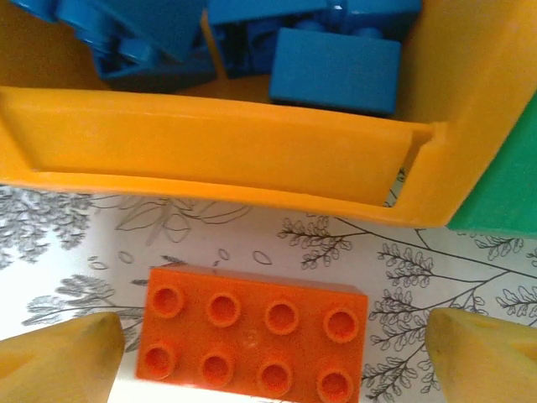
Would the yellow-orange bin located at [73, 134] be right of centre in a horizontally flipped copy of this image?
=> yes
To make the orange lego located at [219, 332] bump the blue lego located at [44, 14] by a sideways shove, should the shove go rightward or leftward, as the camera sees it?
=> leftward
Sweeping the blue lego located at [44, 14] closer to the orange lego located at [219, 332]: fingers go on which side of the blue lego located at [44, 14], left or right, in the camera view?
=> left
